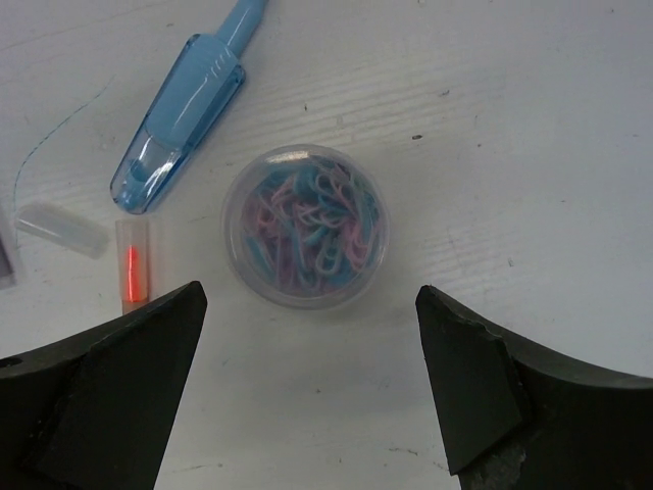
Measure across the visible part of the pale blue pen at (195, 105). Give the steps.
Actual span ≈ 2.7 cm
Edges: (162, 84), (217, 119)
Apparent span = √((217 - 162)² + (119 - 84)²) = 65 px
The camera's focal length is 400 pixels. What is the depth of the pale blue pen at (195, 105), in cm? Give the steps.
Distance = focal length · actual span / apparent span = 400 · 2.7 / 65 = 16.6 cm
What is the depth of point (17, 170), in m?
0.19
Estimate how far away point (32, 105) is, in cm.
18.3
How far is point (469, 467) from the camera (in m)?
0.10
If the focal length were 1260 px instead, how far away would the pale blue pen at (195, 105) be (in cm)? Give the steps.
Distance = focal length · actual span / apparent span = 1260 · 2.7 / 65 = 52.3 cm
